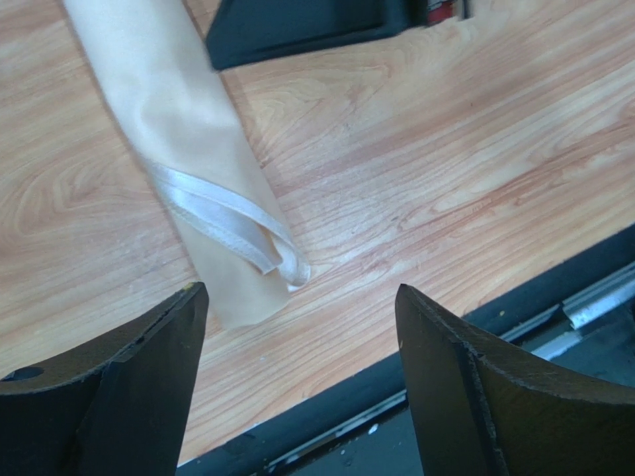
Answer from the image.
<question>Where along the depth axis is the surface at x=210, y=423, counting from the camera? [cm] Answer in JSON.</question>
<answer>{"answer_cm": 26.1}</answer>
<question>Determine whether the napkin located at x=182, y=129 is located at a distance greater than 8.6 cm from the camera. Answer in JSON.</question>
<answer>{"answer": true}</answer>
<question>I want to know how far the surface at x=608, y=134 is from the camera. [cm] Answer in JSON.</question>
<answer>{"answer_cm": 29.9}</answer>
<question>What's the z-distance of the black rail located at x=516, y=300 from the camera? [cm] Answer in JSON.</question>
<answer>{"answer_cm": 30.2}</answer>
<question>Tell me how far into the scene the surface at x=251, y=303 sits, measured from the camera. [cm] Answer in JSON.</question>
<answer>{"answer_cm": 23.4}</answer>
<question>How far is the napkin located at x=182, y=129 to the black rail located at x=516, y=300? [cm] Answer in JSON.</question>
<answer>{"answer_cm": 24.5}</answer>
